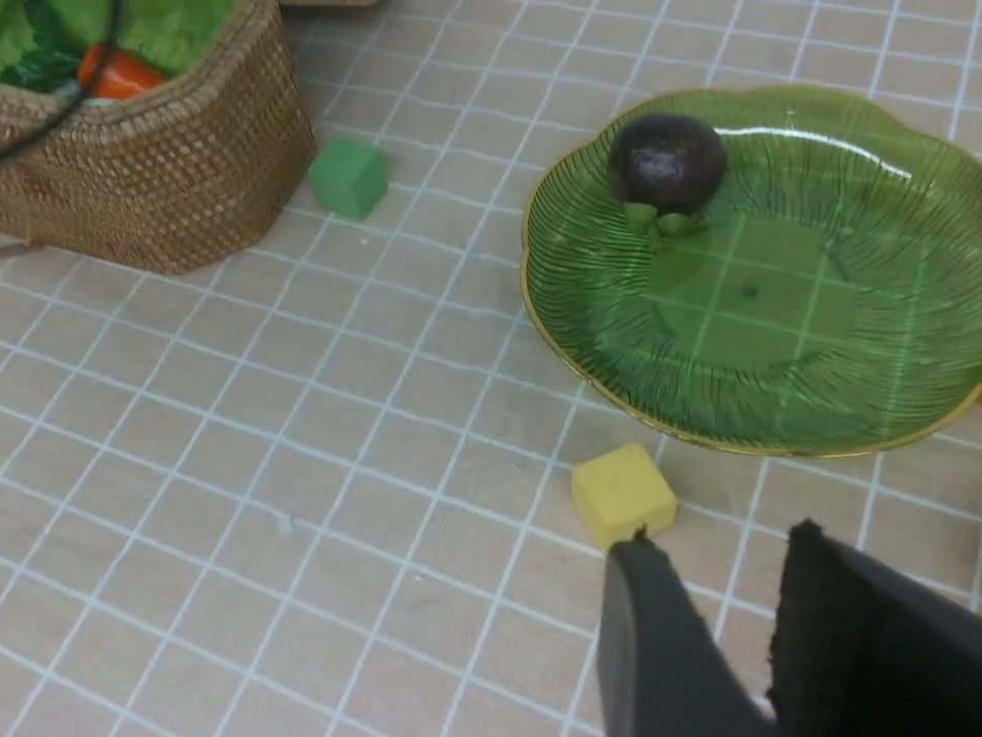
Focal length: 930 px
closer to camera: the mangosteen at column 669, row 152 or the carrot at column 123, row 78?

The mangosteen is the nearer one.

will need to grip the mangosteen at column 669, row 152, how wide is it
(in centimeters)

It measures about 6.0 centimeters.

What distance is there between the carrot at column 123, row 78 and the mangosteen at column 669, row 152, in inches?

That's roughly 14.1 inches.

